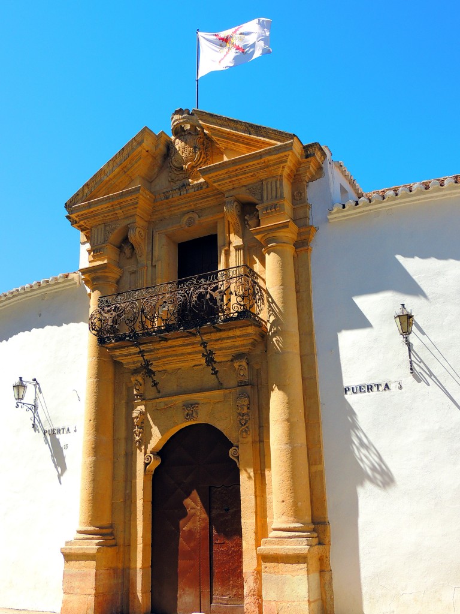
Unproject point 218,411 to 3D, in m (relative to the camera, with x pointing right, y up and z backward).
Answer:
(-0.16, -1.53, -9.71)

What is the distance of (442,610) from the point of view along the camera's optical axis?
769 cm

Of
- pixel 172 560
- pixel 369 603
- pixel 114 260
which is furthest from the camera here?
pixel 114 260

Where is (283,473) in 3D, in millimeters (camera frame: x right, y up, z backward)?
(702, -2176, -8695)

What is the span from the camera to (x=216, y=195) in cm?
1078

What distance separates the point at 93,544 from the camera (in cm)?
970

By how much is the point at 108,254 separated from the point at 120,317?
1334mm

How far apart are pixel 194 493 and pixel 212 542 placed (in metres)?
0.74

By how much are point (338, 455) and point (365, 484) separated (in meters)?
0.52

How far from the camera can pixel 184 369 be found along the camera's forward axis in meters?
10.2

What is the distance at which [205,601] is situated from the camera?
921 centimetres

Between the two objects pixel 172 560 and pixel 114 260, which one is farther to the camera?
pixel 114 260

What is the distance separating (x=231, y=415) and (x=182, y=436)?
1.06 meters

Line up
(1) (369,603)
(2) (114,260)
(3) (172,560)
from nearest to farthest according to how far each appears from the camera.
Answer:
(1) (369,603) < (3) (172,560) < (2) (114,260)

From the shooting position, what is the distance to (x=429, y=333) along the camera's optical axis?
8.66 m

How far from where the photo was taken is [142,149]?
1141 cm

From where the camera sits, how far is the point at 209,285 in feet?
32.2

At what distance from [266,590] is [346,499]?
1.52m

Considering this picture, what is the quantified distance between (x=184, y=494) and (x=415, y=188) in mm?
5504

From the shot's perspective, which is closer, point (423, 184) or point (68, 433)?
point (423, 184)

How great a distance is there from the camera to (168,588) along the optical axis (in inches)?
378

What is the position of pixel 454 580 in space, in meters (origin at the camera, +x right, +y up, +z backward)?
(2.60, -3.17, -7.71)

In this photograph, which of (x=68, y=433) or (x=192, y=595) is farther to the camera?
(x=68, y=433)
